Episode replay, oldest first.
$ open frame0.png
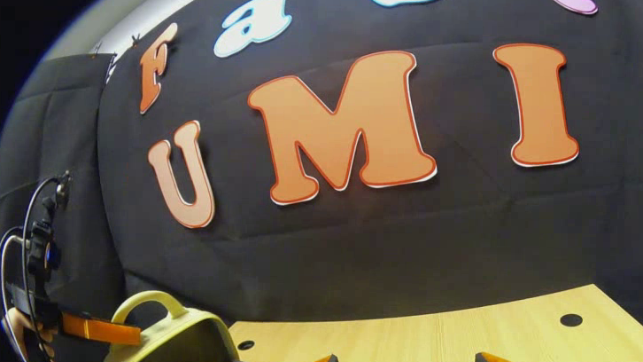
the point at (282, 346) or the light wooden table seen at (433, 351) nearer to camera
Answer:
The light wooden table seen at (433, 351).
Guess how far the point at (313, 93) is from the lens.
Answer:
55.3 centimeters.
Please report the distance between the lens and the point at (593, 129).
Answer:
38.0 centimeters.
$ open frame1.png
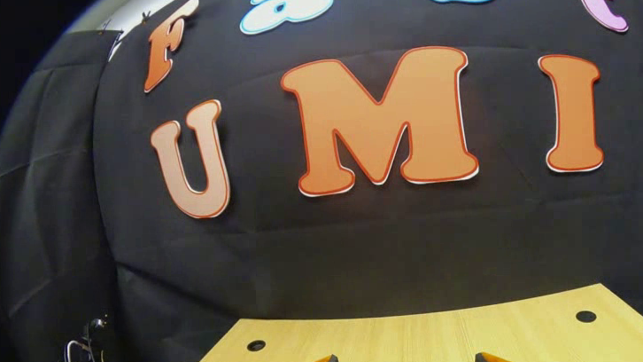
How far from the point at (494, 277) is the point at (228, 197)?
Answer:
64.4 centimeters.
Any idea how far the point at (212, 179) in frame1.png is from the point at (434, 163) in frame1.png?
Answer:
48.3 centimeters.
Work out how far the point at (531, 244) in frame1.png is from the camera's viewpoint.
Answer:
47.9 centimeters.
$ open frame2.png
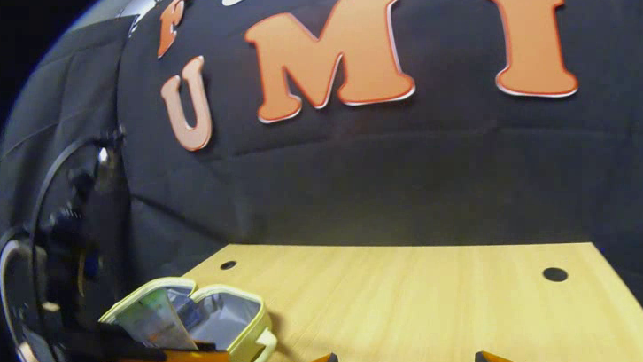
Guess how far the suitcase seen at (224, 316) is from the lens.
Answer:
49.8 centimeters.
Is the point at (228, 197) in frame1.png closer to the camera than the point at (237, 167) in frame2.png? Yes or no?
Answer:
Yes.
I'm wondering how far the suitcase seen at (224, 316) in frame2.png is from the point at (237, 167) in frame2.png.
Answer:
42.6 centimeters.
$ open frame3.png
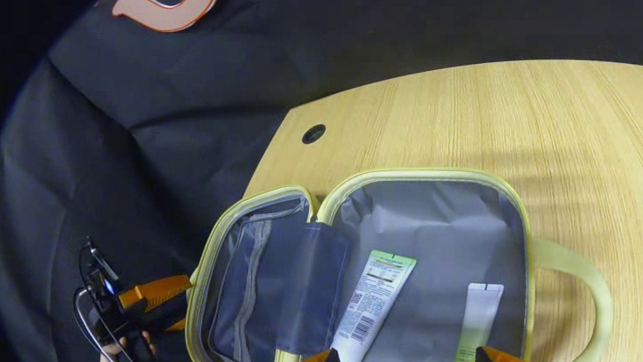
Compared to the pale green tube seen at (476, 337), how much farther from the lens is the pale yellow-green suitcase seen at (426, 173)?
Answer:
8.1 centimeters.
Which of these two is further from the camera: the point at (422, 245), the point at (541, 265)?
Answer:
The point at (422, 245).
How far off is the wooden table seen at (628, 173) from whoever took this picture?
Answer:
18.1 centimeters.
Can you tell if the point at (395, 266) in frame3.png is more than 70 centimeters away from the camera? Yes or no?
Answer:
No.
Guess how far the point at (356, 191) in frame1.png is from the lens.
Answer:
55.7 centimeters.
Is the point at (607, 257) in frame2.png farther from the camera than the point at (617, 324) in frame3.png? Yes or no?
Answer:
Yes.
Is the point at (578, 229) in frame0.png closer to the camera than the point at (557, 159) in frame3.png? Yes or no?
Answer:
No.
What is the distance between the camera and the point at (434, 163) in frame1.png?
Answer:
50.2 centimeters.
